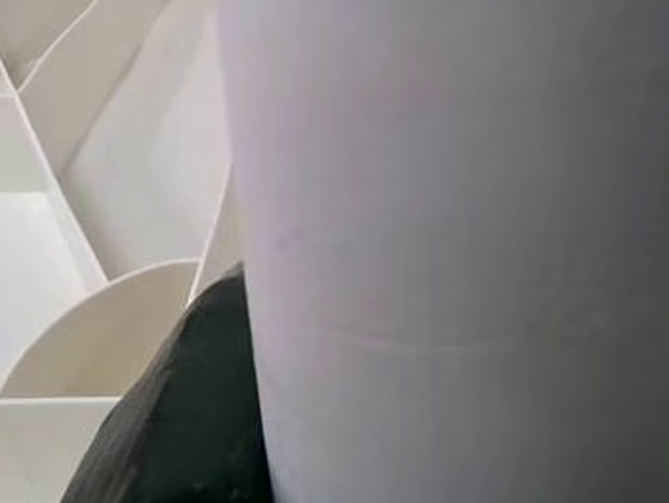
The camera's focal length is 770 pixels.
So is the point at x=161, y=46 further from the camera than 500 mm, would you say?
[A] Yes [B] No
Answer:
B
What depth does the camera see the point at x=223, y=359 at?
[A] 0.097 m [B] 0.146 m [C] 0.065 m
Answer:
C
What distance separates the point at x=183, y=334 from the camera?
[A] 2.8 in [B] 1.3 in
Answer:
A
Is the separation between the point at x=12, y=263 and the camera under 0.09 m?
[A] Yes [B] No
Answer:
B
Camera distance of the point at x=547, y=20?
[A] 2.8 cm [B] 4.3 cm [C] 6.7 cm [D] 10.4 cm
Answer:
B
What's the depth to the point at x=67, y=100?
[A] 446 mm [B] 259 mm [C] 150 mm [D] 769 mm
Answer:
B
